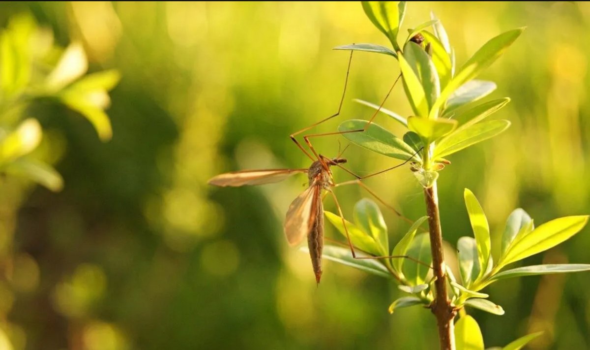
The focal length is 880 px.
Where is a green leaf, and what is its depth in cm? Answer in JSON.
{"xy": [477, 65], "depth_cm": 13.3}
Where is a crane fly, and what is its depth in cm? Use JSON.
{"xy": [312, 196], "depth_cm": 18.7}
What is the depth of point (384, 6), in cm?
13.4
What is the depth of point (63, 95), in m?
0.214
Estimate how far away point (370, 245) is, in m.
0.158
